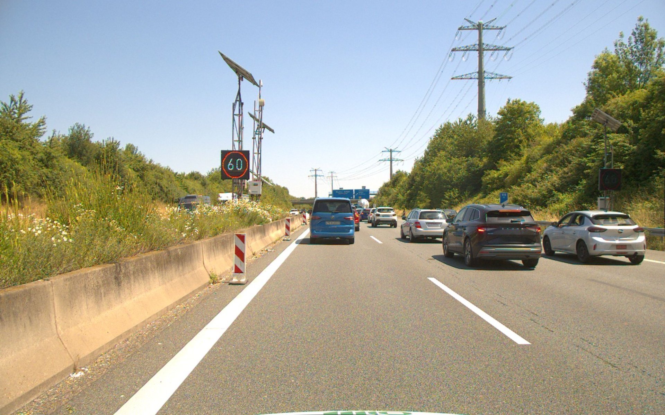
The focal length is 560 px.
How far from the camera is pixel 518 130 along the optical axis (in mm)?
67673

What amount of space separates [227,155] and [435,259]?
388 inches

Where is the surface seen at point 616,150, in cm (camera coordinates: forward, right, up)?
(3502, 1743, 317)

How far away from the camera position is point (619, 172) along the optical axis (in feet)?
95.6

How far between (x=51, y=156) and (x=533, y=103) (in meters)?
55.3

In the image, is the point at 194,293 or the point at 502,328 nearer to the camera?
the point at 502,328

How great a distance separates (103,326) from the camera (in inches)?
234

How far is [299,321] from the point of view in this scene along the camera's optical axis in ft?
24.5

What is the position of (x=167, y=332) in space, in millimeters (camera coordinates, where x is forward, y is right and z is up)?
(6837, -2081, -1494)

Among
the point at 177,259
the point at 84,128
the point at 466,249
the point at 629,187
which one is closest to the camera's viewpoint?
the point at 177,259

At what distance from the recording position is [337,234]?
22748 millimetres

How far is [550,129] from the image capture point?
61.7 metres

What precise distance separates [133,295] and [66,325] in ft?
5.60

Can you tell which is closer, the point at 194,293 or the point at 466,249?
the point at 194,293

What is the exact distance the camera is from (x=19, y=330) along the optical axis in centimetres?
450

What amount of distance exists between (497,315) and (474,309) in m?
0.50

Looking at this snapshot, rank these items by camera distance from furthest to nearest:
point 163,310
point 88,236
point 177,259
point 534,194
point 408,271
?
1. point 534,194
2. point 408,271
3. point 177,259
4. point 163,310
5. point 88,236

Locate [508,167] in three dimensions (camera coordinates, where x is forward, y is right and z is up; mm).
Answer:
(61884, 18902, 3889)

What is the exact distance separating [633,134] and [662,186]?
9558 millimetres

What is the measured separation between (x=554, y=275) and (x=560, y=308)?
15.1 feet

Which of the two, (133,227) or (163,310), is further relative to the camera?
(133,227)

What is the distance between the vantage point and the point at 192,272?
10003mm

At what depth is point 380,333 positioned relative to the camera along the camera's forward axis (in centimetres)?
687
